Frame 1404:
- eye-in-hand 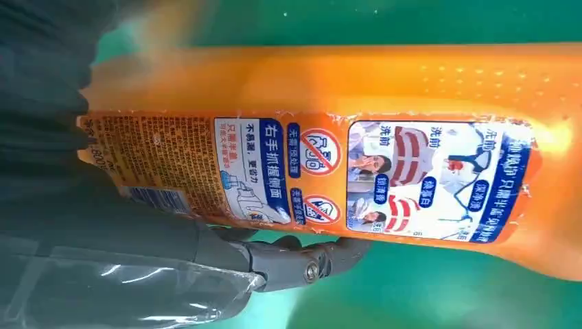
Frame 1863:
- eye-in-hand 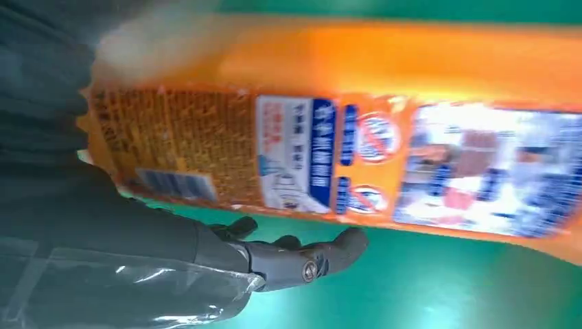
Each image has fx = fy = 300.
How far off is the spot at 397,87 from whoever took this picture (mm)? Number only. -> 91
